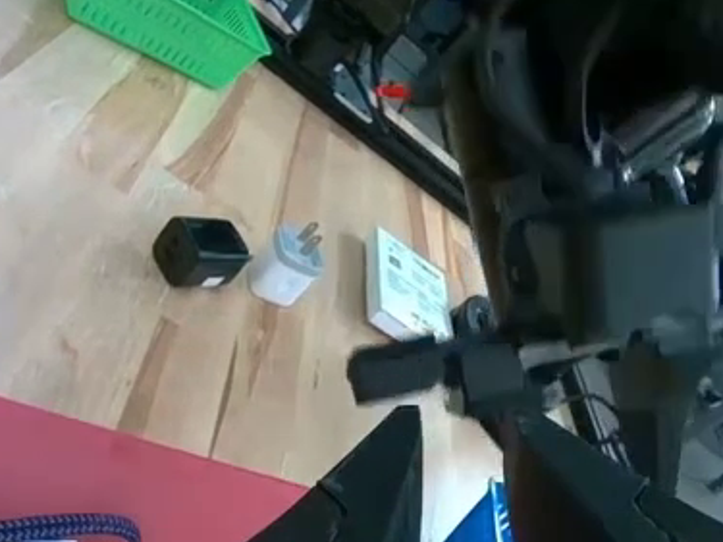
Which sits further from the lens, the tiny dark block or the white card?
The white card.

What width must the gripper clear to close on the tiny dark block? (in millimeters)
51 millimetres.

